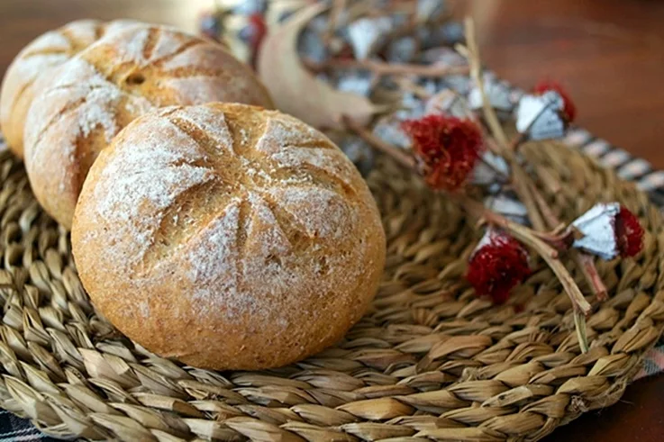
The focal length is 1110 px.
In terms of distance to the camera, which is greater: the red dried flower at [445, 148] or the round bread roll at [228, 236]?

red dried flower

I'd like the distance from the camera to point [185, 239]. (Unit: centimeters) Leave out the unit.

38.4

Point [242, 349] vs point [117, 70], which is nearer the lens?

point [242, 349]

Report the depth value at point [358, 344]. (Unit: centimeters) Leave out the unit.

41.7

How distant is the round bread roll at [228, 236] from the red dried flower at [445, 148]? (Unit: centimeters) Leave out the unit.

11.7

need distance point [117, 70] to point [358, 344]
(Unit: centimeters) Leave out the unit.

14.7

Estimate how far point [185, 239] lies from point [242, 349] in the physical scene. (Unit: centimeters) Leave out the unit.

4.3

